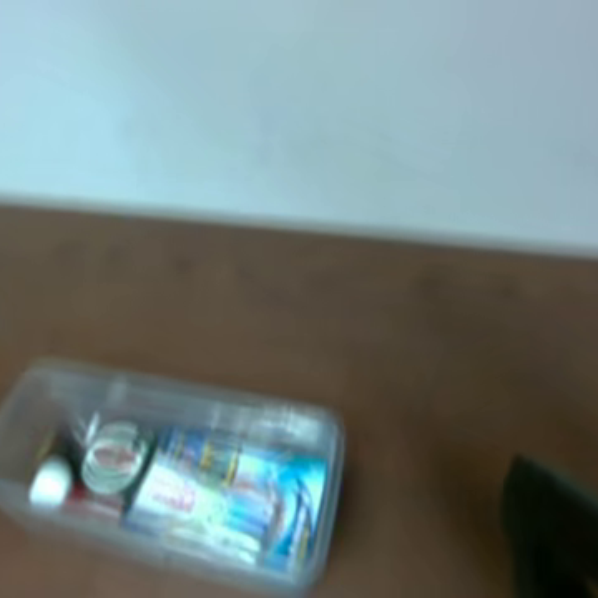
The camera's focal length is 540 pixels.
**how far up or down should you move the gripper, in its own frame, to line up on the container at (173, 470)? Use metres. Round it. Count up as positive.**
-0.28

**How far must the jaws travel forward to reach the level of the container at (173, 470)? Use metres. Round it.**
0.31

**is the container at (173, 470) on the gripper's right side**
no

